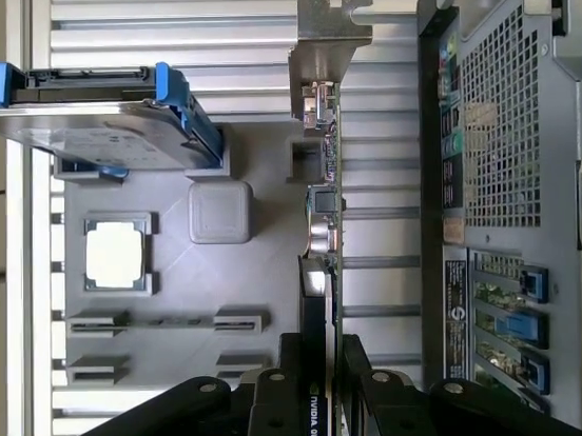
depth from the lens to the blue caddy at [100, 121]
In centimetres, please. 20
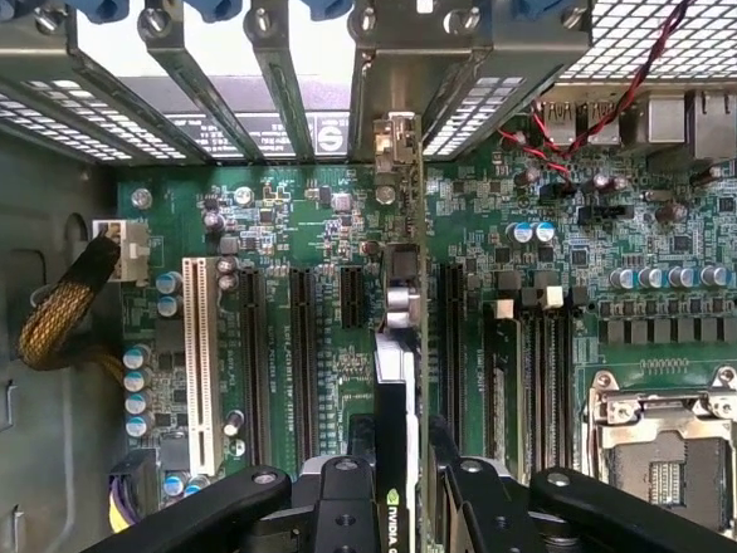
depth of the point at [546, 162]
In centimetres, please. 20
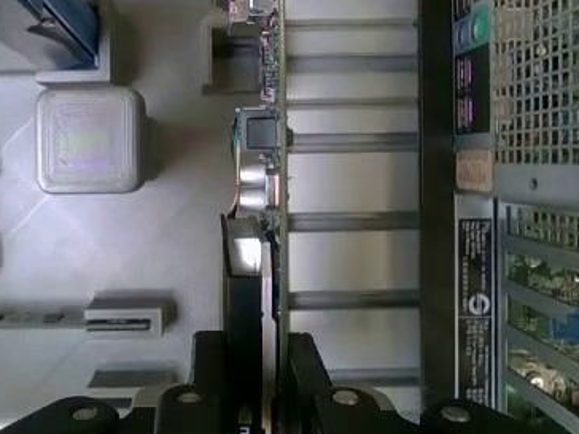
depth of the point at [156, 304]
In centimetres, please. 29
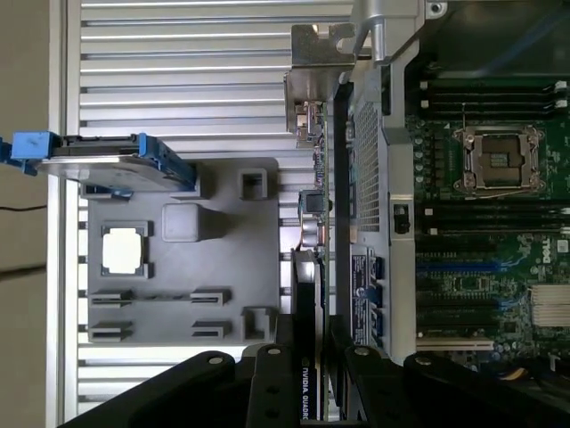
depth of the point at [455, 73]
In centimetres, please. 38
